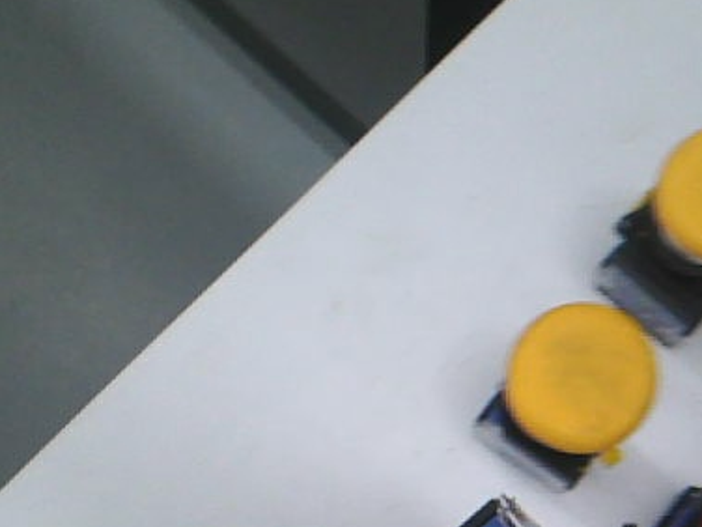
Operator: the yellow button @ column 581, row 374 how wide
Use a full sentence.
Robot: The span of the yellow button @ column 581, row 374 from edge to edge is 35 mm.
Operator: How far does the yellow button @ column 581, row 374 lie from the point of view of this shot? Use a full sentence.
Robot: From where the picture was taken, the yellow button @ column 581, row 374 is about 223 mm away.
